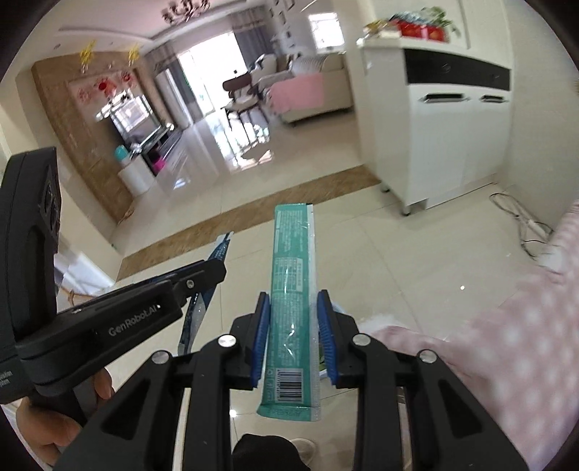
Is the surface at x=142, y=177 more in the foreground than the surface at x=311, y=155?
No.

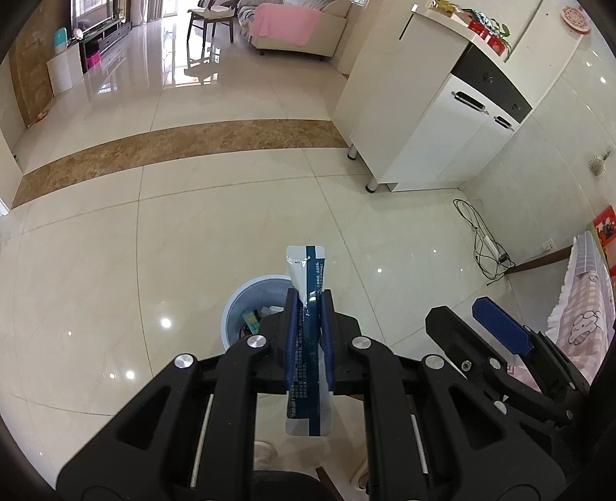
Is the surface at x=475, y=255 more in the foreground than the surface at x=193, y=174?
No.

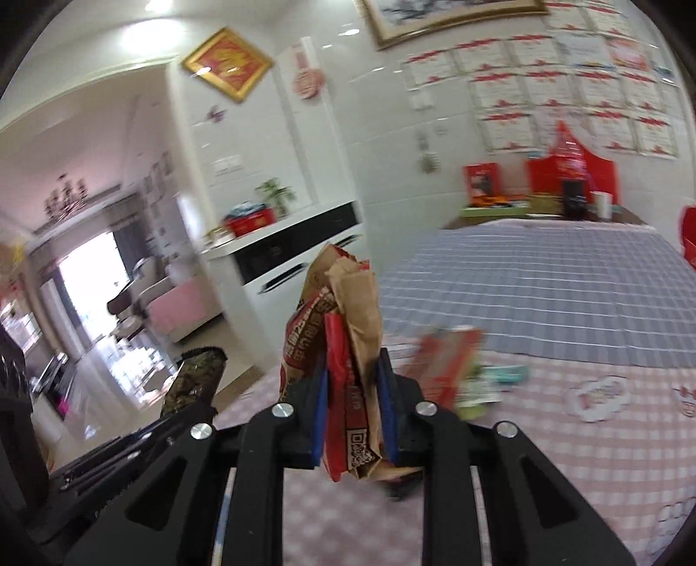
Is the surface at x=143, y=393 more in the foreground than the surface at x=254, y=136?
No.

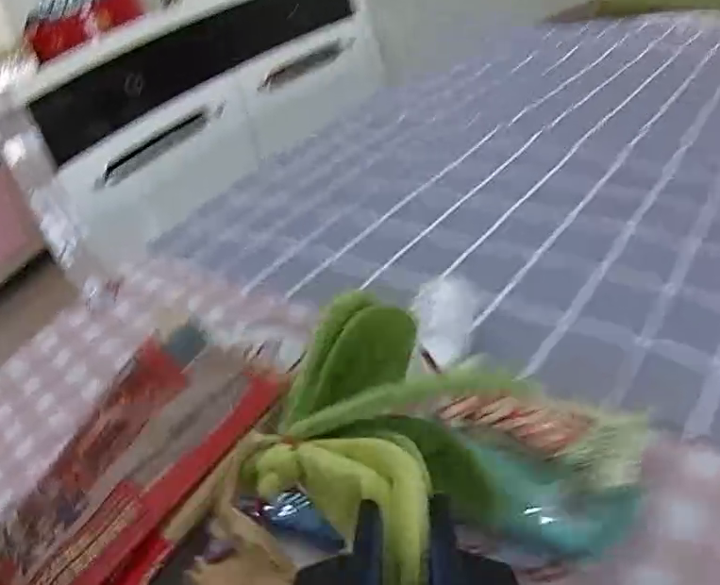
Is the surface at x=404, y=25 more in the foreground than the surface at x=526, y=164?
No.

